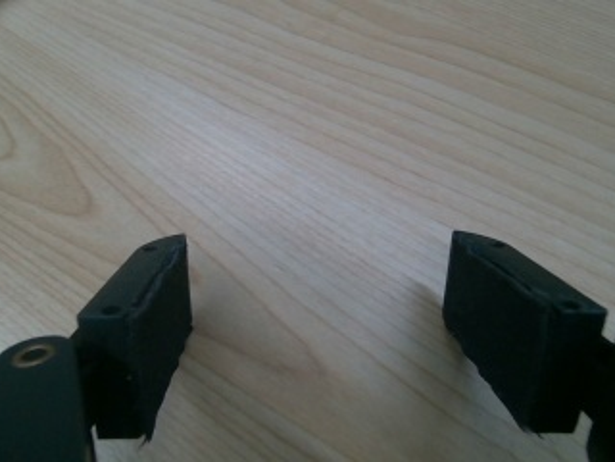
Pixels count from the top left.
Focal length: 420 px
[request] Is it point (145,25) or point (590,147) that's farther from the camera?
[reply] point (145,25)
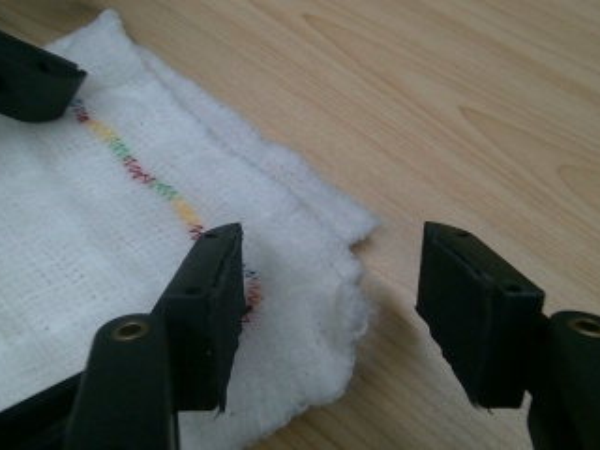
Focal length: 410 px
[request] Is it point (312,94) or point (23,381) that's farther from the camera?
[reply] point (312,94)
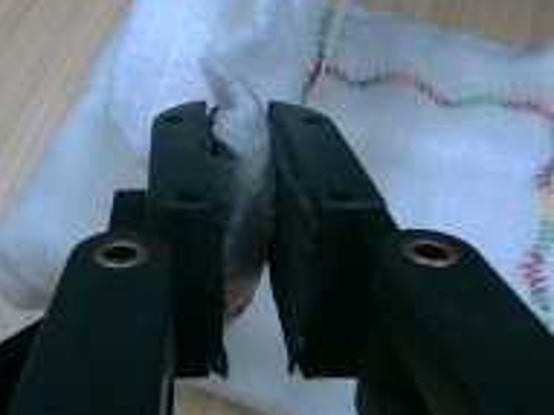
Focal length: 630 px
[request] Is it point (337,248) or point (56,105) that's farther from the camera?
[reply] point (56,105)
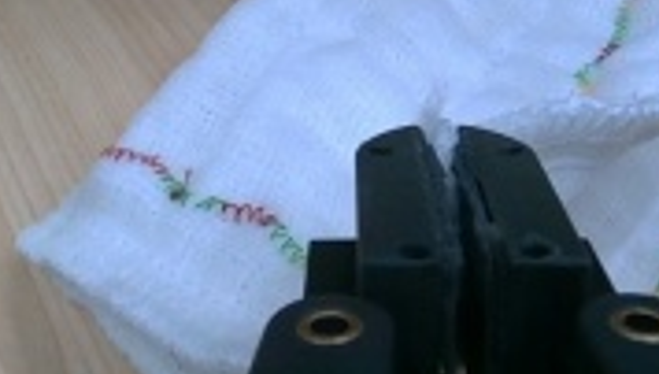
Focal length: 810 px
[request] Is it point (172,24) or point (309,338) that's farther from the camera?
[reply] point (172,24)
